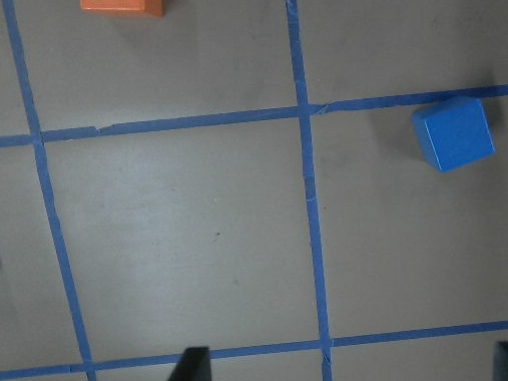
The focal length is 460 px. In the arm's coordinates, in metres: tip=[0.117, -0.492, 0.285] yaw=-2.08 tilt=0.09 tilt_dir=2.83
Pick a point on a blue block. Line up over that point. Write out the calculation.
Blue block: at (451, 128)
Spot straight below the gripper: (322, 194)
Offset right in the image ~ 0.105 m
Offset up in the image ~ 0.063 m
Image right, in the arm's axes = (cos(yaw), sin(yaw)) = (cos(-2.08), sin(-2.08)) = (-0.487, -0.873)
Image up, in the arm's axes = (-sin(yaw), cos(yaw)) = (0.873, -0.487)
Move = offset right * image right + offset up * image up = 0.105 * (-0.487, -0.873) + 0.063 * (0.873, -0.487) = (0.004, -0.122) m
New position = tip + move = (0.117, -0.492) + (0.004, -0.122) = (0.121, -0.614) m
Distance to move = sqrt(0.004**2 + (-0.122)**2) = 0.122 m
Lined up before the move (within 0.02 m)? 0.122 >= 0.02, so no
